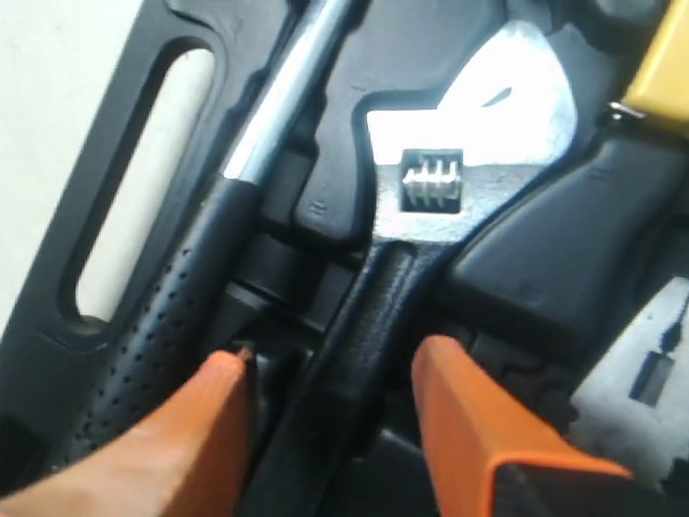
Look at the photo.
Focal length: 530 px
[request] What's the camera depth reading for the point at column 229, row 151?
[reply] Roughly 0.144 m.
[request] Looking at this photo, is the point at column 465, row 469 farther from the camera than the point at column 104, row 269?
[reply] No.
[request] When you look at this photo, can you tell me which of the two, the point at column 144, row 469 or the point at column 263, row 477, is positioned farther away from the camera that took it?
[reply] The point at column 263, row 477.
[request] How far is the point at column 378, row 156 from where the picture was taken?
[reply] Roughly 0.140 m.
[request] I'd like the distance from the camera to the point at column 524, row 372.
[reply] Roughly 0.136 m.
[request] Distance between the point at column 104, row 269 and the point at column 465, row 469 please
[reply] Roughly 0.138 m.
